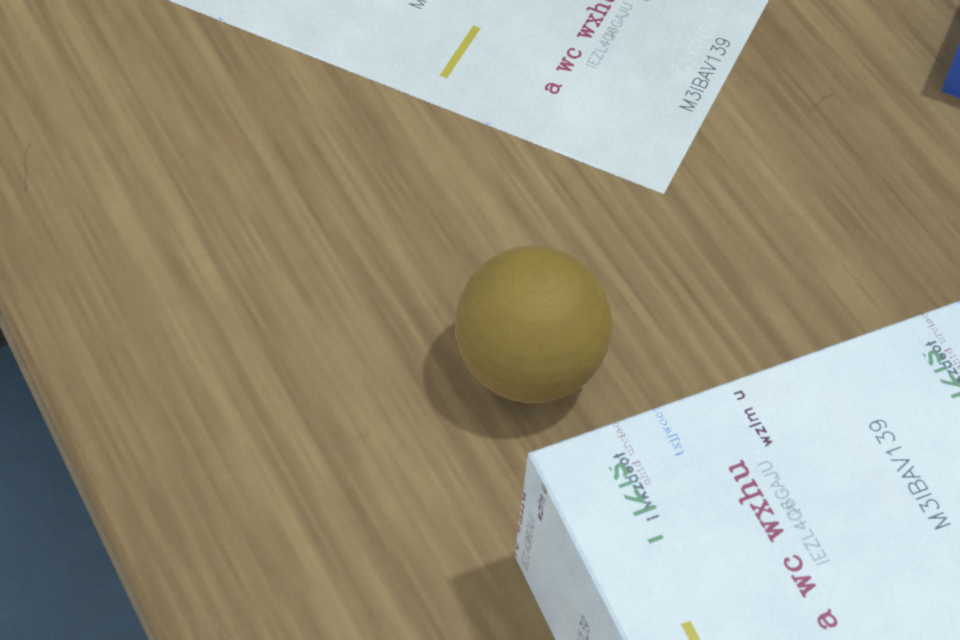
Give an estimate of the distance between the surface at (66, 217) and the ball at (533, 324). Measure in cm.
Somewhere around 15.3 cm.
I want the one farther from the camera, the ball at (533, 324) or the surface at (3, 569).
The surface at (3, 569) is further.
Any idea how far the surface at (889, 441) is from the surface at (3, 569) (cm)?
approx 85.6 cm
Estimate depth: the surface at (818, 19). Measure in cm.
Around 58.0 cm.
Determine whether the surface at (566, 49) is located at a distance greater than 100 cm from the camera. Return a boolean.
false
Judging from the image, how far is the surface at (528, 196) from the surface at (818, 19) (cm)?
About 12.5 cm.
